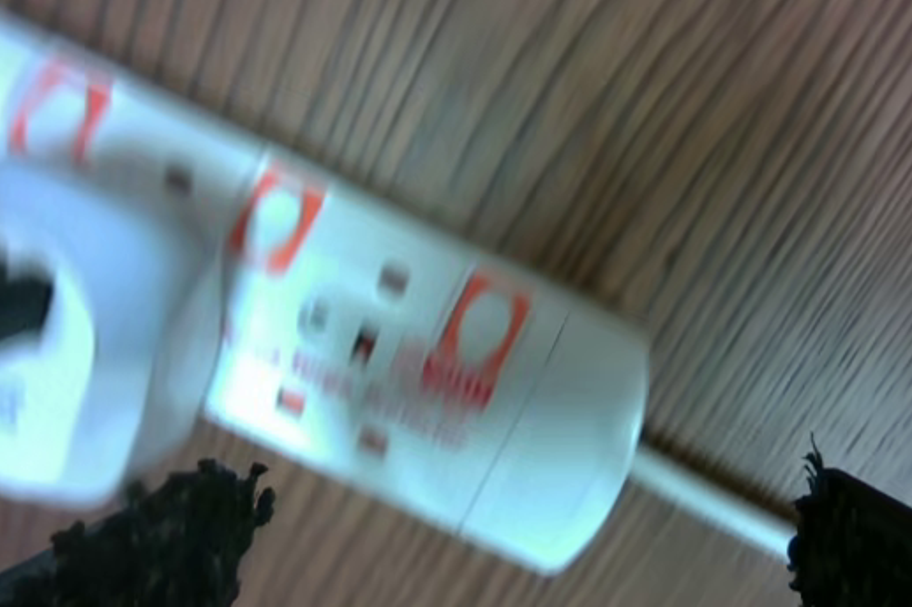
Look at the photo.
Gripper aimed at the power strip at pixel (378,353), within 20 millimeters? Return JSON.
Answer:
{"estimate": false}
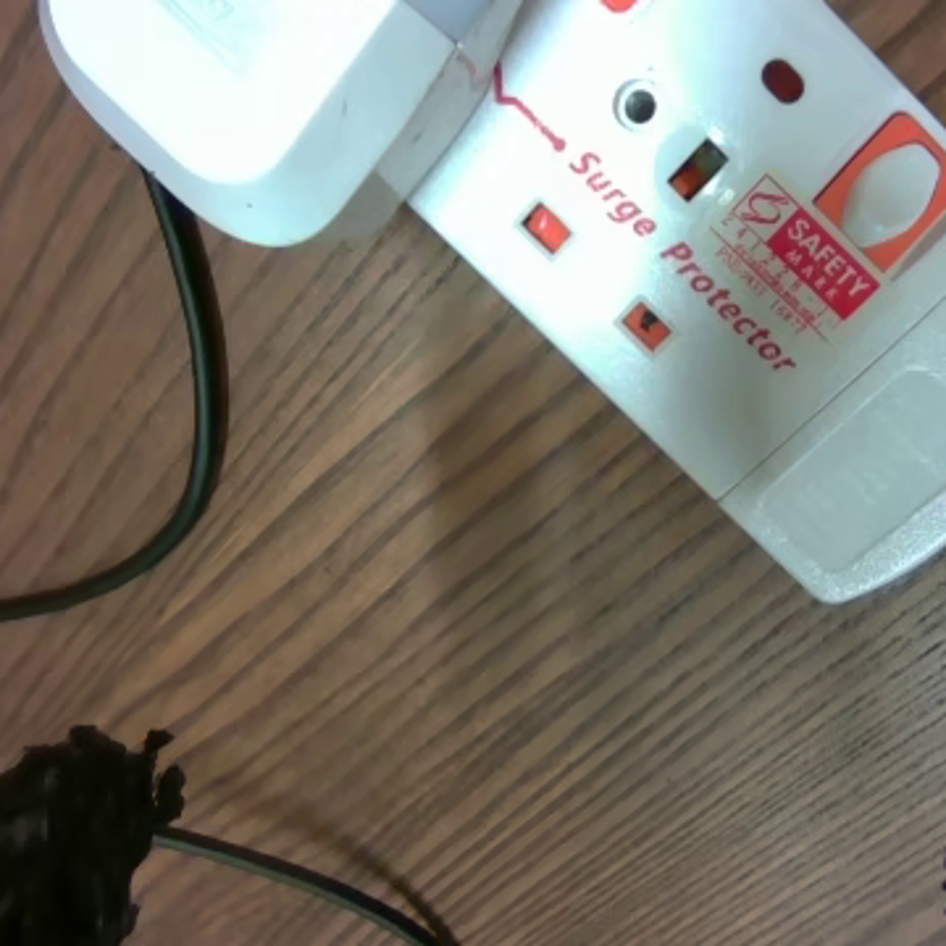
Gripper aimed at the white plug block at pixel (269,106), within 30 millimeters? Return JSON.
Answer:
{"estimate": false}
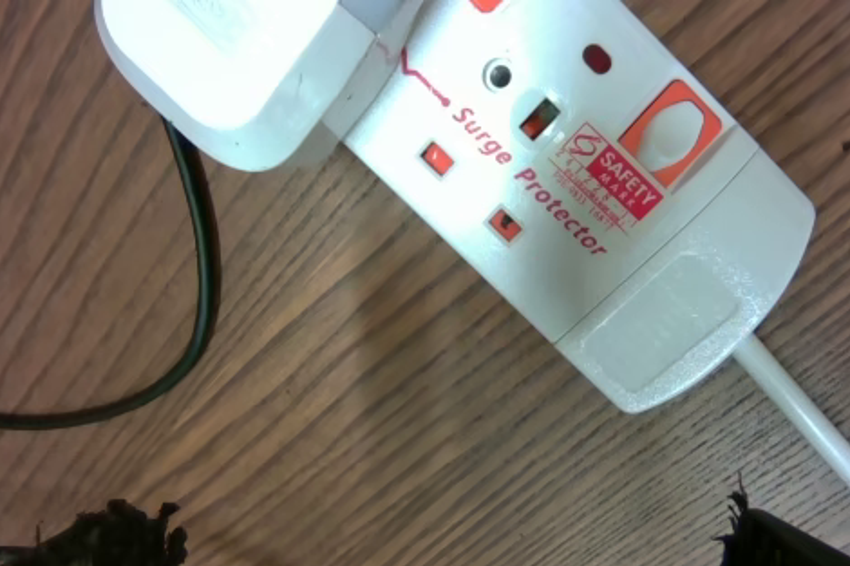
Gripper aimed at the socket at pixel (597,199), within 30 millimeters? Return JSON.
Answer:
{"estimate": false}
